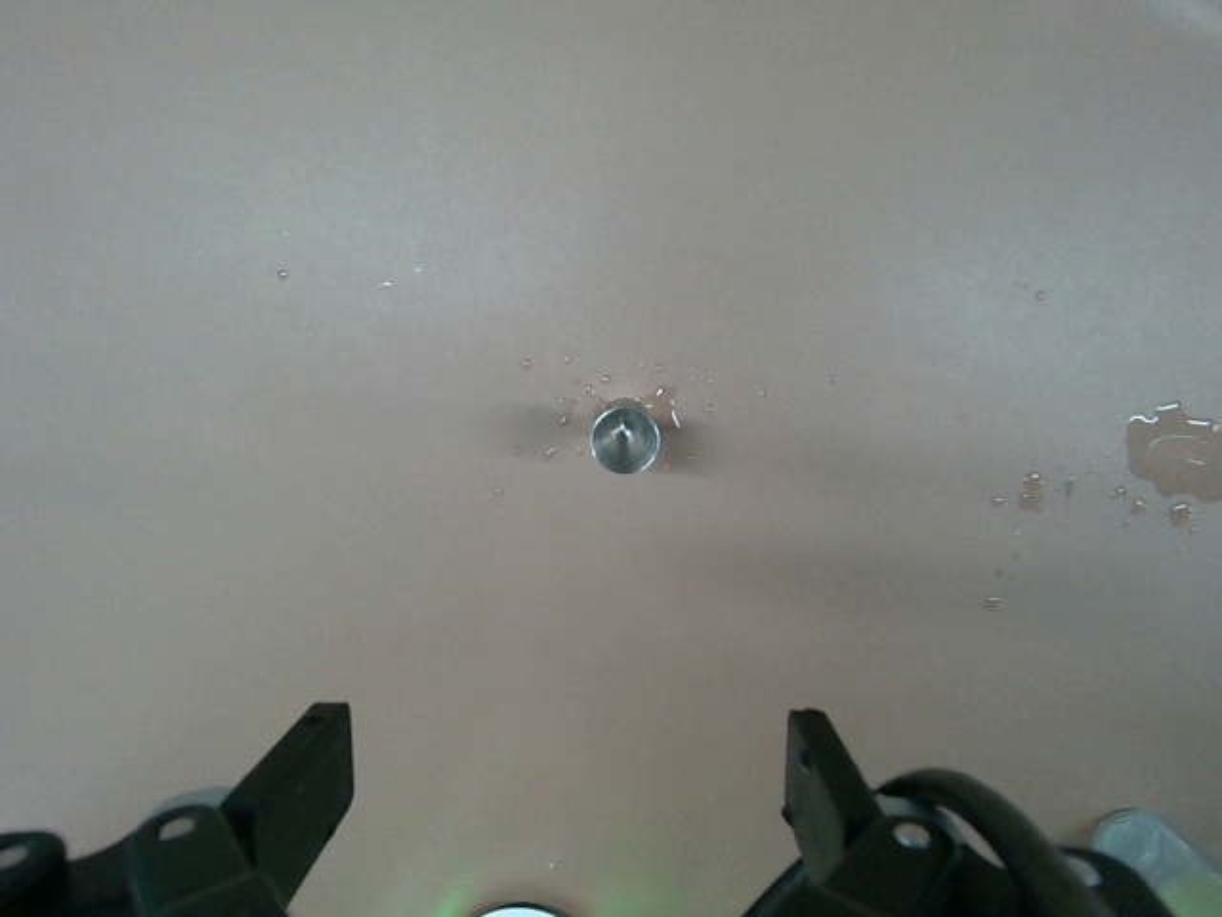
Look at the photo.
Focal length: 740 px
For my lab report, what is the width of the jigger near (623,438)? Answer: 5.8 centimetres
